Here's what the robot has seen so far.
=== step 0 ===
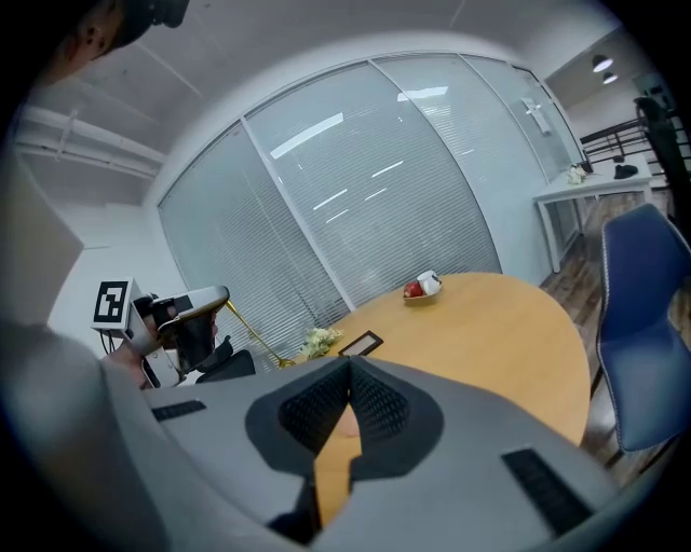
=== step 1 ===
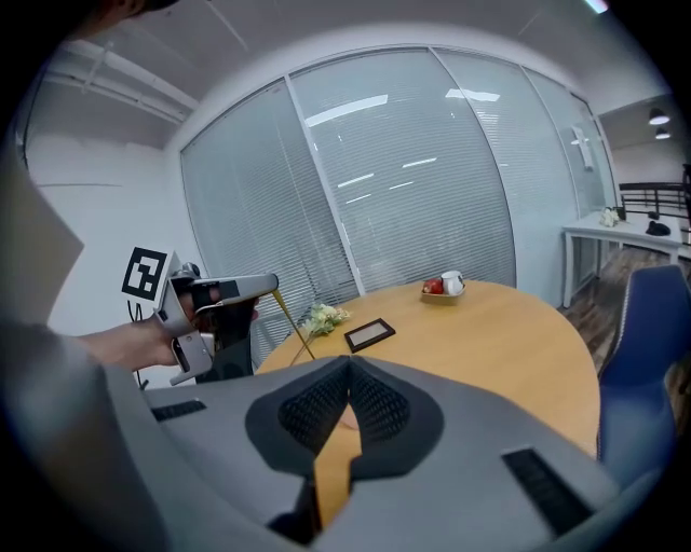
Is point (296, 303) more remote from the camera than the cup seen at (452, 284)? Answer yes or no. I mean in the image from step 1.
Yes
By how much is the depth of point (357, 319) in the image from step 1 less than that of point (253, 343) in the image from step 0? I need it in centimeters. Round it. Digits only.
39
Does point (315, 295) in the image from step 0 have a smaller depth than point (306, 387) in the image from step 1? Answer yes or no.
No
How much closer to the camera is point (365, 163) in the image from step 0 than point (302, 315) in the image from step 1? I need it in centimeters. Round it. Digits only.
19
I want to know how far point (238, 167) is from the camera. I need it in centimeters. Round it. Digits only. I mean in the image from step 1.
86
